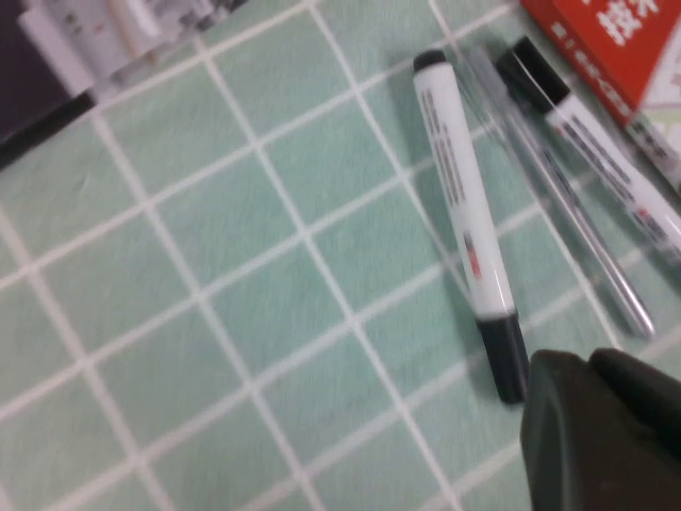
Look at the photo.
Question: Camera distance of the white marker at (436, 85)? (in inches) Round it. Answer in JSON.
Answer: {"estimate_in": 9}

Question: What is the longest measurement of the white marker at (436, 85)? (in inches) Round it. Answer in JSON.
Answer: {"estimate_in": 5}

